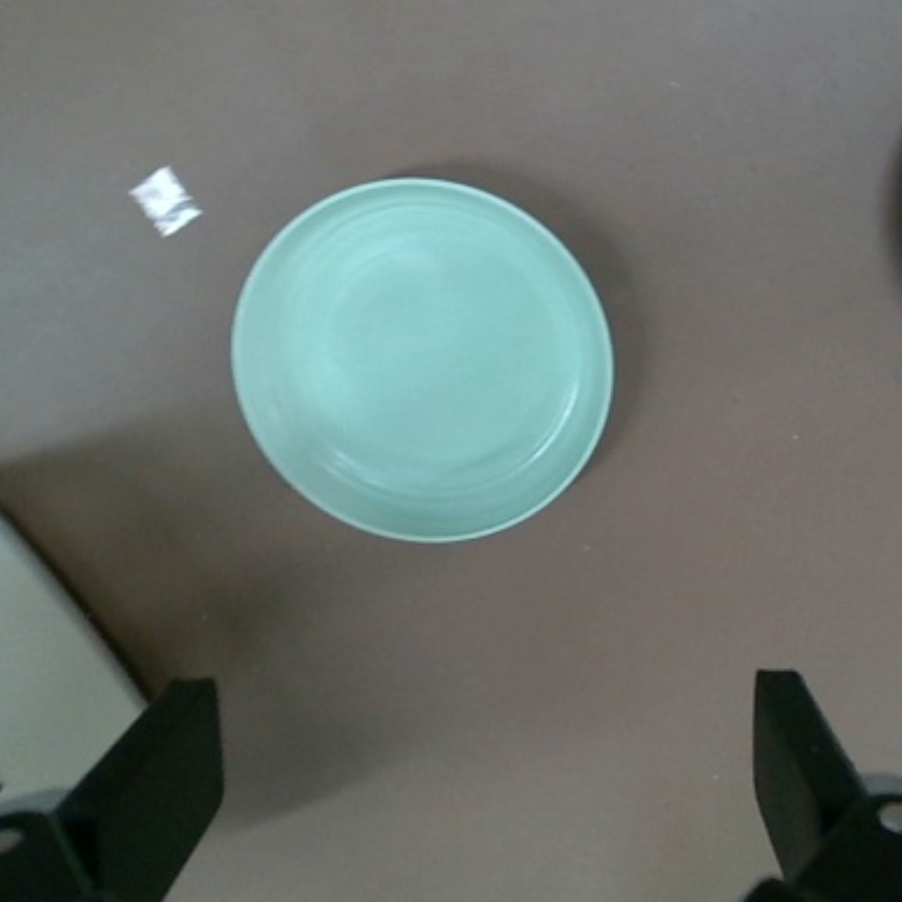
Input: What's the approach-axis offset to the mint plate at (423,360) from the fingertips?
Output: About 13.0 inches.
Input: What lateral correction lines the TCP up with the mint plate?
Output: 2.3 inches to the left to line up with the mint plate.
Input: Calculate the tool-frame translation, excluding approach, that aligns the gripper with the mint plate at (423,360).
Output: Aligning the claw with the mint plate at (423,360) in gripper coordinates takes 2.3 inches to the left and 1.1 inches up.
